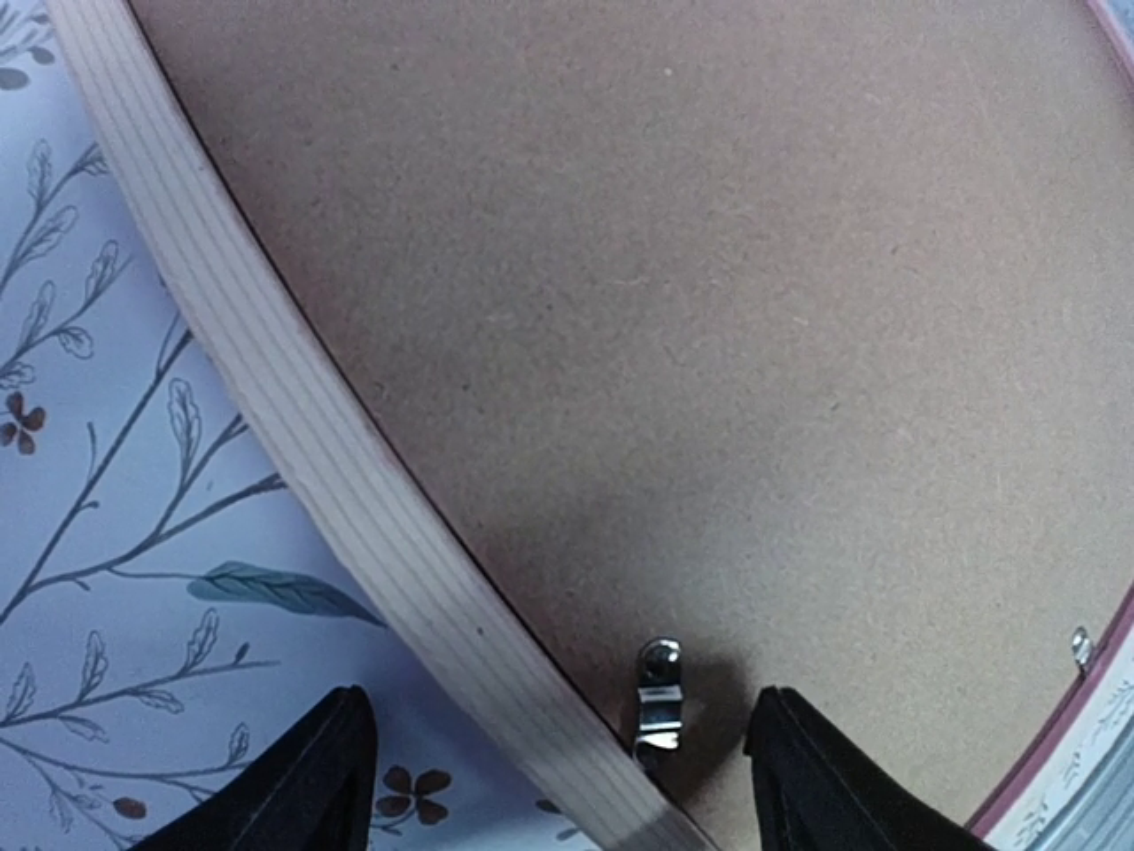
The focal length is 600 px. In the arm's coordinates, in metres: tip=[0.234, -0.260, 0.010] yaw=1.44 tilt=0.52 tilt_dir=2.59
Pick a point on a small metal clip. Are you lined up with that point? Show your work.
Small metal clip: at (661, 690)
Spot straight below the gripper: (563, 722)
Gap right in the image ≈ 0.018 m
Gap up in the image ≈ 0.004 m
Image right, in the arm's axes = (cos(yaw), sin(yaw)) = (cos(1.44), sin(1.44)) = (0.130, 0.991)
Image up, in the arm's axes = (-sin(yaw), cos(yaw)) = (-0.991, 0.130)
Move = gap right × image right + gap up × image up = 0.018 × (0.130, 0.991) + 0.004 × (-0.991, 0.130) = (-0.002, 0.018) m
Target = tip + move = (0.234, -0.260) + (-0.002, 0.018) = (0.232, -0.242) m
Length of the move = √((-0.002)² + 0.018²) = 0.018 m
Lined up (within 0.02 m)? 0.018 < 0.02, so yes
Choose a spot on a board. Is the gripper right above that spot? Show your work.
Board: at (707, 321)
Spot straight below the gripper: (563, 722)
Gap right in the image ≈ 0.026 m
Gap up in the image ≈ 0.069 m
Image right, in the arm's axes = (cos(yaw), sin(yaw)) = (cos(1.44), sin(1.44)) = (0.130, 0.991)
Image up, in the arm's axes = (-sin(yaw), cos(yaw)) = (-0.991, 0.130)
Move = gap right × image right + gap up × image up = 0.026 × (0.130, 0.991) + 0.069 × (-0.991, 0.130) = (-0.065, 0.035) m
Target = tip + move = (0.234, -0.260) + (-0.065, 0.035) = (0.169, -0.225) m
Length of the move = √((-0.065)² + 0.035²) = 0.074 m
Lined up (within 0.02 m)? 0.074 ≥ 0.02, so no
